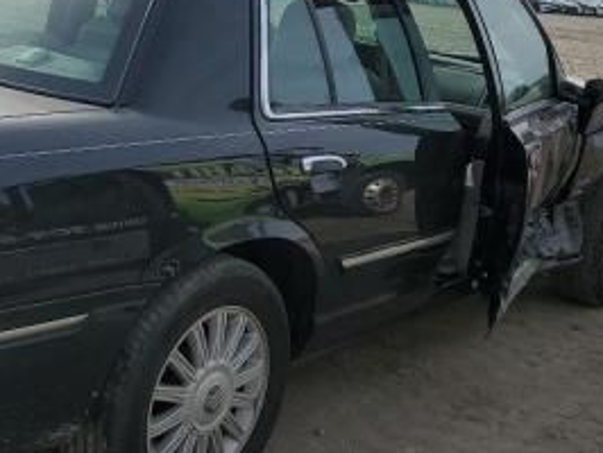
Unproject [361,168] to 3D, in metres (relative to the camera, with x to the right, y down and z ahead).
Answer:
(0.18, -0.18, 3.88)

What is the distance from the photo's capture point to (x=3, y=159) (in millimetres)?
2738

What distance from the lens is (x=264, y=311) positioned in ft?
11.6

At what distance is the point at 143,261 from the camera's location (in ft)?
10.1

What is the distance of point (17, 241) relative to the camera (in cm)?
273

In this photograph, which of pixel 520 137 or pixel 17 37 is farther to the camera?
pixel 520 137

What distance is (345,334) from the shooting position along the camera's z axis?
13.4ft

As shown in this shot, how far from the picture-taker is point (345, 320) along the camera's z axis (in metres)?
4.05

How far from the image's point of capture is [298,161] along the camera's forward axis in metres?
3.60

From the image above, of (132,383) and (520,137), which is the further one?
(520,137)

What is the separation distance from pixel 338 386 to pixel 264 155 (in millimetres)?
1462

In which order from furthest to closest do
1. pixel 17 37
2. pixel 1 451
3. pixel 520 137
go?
pixel 520 137 → pixel 17 37 → pixel 1 451

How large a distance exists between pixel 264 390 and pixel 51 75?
1.10 metres

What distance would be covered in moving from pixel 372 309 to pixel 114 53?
4.48ft

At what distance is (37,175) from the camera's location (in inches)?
110

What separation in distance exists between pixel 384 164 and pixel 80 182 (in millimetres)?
1359

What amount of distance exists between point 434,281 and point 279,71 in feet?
3.84

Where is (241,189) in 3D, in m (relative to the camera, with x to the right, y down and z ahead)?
(-0.16, -0.10, 3.38)

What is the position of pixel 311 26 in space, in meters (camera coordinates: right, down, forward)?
(0.03, -0.62, 3.88)

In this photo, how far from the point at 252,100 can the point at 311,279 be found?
598mm

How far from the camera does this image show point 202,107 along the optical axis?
334cm

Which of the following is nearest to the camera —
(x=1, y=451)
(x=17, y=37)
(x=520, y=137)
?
(x=1, y=451)

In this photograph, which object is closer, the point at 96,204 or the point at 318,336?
the point at 96,204
